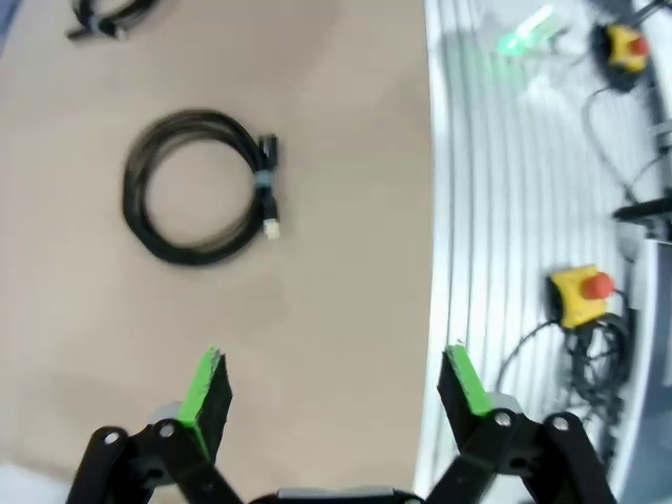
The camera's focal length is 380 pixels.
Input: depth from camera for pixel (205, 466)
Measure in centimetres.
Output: The depth is 8.2 cm.
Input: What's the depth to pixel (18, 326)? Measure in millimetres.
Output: 328 mm.
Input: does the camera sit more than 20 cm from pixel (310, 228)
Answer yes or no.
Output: Yes
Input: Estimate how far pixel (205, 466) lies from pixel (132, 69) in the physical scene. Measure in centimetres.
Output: Best guess: 42.0 cm.
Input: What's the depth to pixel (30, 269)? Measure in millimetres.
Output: Depth: 331 mm.
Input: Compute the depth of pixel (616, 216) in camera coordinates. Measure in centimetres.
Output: The depth is 48.7 cm.
